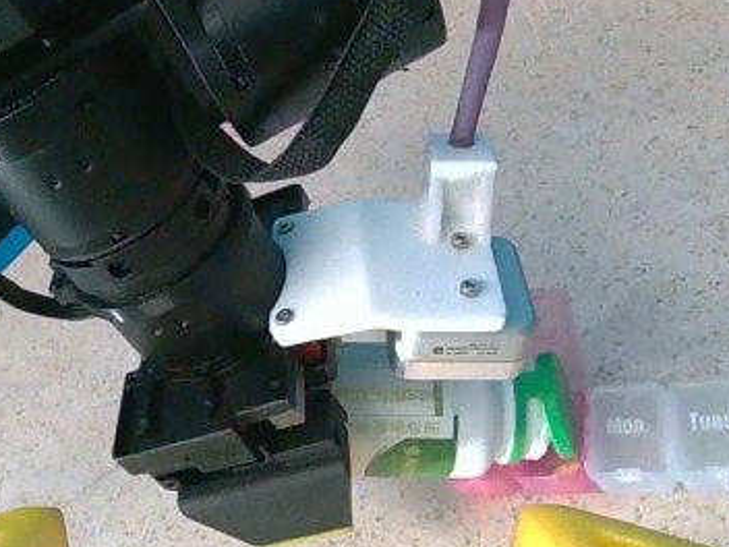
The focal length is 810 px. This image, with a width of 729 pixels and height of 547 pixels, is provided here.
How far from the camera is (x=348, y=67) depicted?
191 mm

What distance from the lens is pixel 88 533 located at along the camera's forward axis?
0.43m

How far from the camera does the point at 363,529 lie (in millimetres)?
357

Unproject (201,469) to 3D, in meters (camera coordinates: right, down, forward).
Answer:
(-0.049, 0.059, 0.244)

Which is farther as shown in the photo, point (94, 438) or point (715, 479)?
point (94, 438)

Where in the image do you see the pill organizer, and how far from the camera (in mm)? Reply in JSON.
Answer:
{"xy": [678, 432], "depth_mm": 304}

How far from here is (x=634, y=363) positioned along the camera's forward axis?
0.35 metres

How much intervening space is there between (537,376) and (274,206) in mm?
109

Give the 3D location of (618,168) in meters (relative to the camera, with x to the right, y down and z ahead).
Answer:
(0.131, -0.055, 0.437)

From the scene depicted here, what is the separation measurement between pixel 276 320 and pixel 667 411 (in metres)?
0.16

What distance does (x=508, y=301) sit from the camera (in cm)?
24.8

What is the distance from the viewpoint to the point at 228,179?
0.681 ft

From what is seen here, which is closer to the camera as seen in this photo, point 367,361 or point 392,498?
point 367,361

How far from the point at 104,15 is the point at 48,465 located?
0.37 m

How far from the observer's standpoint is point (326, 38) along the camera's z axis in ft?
0.63

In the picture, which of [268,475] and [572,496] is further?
[572,496]

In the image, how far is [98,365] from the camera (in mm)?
528

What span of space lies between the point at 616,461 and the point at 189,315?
16.9 cm
